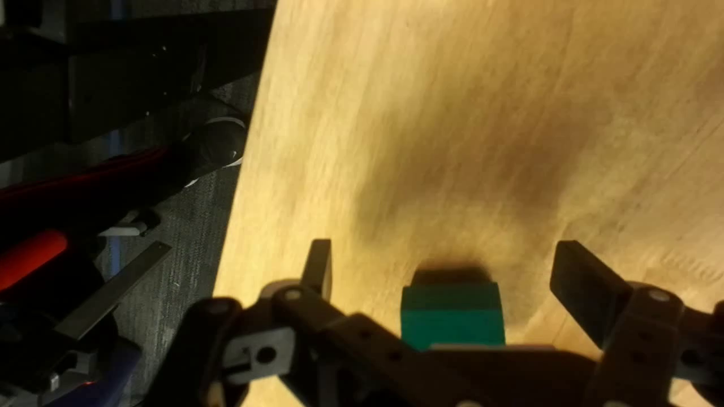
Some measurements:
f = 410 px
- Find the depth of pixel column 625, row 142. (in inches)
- I'd say 5.6 in.
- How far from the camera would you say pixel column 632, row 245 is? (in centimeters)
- Pixel column 632, row 245 sits about 16.0 cm away.
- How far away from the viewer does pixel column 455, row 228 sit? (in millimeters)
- Its depth is about 169 mm.
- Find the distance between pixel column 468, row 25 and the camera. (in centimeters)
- 13.4 cm or so.
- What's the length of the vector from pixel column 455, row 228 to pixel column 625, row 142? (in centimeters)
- Approximately 6.6 cm.
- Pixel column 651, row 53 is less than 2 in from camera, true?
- Nope.
